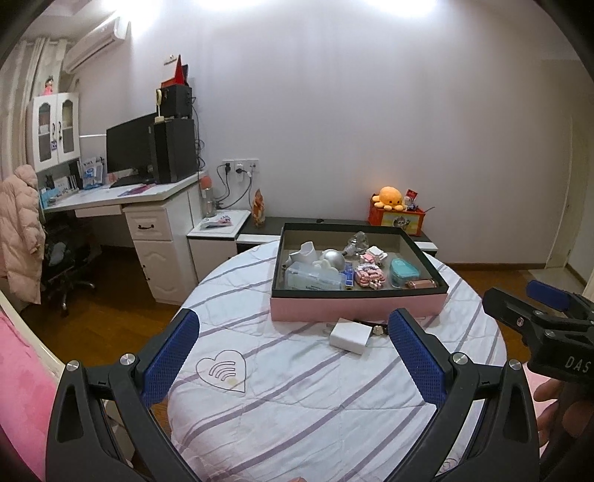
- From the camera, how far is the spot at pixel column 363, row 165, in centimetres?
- Roughly 134.7 cm.
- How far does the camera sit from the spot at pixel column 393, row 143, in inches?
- Looks like 49.6 in.
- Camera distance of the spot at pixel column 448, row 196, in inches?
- Its depth is about 54.1 in.
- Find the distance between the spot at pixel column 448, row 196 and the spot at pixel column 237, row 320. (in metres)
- Around 1.689 m, point to point.
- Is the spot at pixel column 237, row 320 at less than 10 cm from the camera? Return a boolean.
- False
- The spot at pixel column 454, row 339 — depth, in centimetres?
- Its depth is about 26.4 cm.
